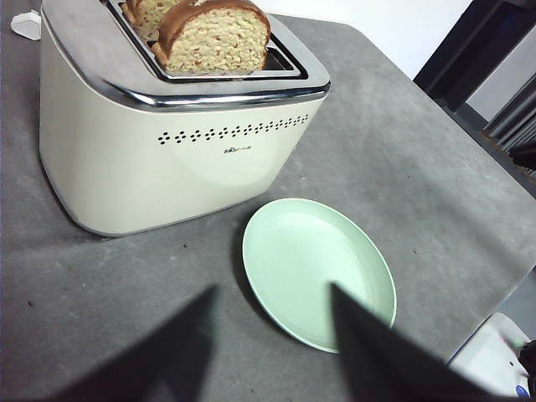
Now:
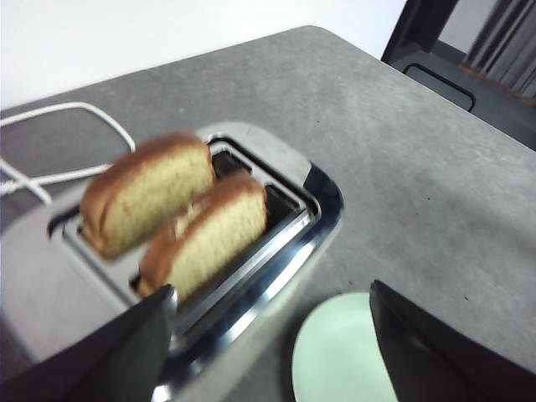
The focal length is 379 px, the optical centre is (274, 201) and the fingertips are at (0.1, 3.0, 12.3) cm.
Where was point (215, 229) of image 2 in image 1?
[224, 24]
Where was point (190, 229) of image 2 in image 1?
[206, 5]
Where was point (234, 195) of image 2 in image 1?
[246, 8]
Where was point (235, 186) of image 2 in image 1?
[249, 4]
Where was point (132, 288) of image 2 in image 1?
[148, 45]
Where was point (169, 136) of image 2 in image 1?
out of view
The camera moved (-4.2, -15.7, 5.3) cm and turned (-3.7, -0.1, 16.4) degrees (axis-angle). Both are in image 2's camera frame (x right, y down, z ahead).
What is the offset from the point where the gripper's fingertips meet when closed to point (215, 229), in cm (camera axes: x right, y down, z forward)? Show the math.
Match in image 1: (224, 24)
Lens distortion: small
With the camera's turn undone = (224, 24) rotated by (3.7, 0.1, -16.4) degrees = (170, 16)
Shift in y = 16 - 229 = -213 px
Pixels from centre = 16 - 201 = -185 px
Depth = (focal length * move down - pixels from centre * move ahead) / shift = (379 * (-15.7) - (-185) * 5.3) / (-213) = (-5950.3 - (-980.5)) / (-213) = -4969.8 / (-213) = 23.3 cm
Right of the camera = (x - centre x) * depth / focal length = (215 - 274) * 23.3 / 379 = -3.6 cm
Down from the camera = (y - centre y) * depth / focal length = (229 - 201) * 23.3 / 379 = 1.7 cm
From the fingertips = (right, down, depth) - fingertips = (-3.6, 1.7, 23.3) - (0.1, 3.0, 12.3) = (-3.7, -1.3, 11.0) cm
If I closed now, would that point be between the fingertips? no
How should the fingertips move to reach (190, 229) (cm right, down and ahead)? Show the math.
Match in image 1: (206, 5)
Lens distortion: small
With the camera's turn undone = (206, 5) rotated by (3.7, 0.1, -16.4) degrees = (146, 2)
Shift in y = 2 - 229 = -227 px
Pixels from centre = 2 - 201 = -199 px
Depth = (focal length * move down - pixels from centre * move ahead) / shift = (379 * (-15.7) - (-199) * 5.3) / (-227) = (-5950.3 - (-1054.7)) / (-227) = -4895.6 / (-227) = 21.6 cm
Right of the camera = (x - centre x) * depth / focal length = (190 - 274) * 21.6 / 379 = -4.8 cm
Down from the camera = (y - centre y) * depth / focal length = (229 - 201) * 21.6 / 379 = 1.6 cm
From the fingertips = (right, down, depth) - fingertips = (-4.8, 1.6, 21.6) - (0.1, 3.0, 12.3) = (-4.9, -1.4, 9.3) cm
If I closed now, would that point be between the fingertips? no
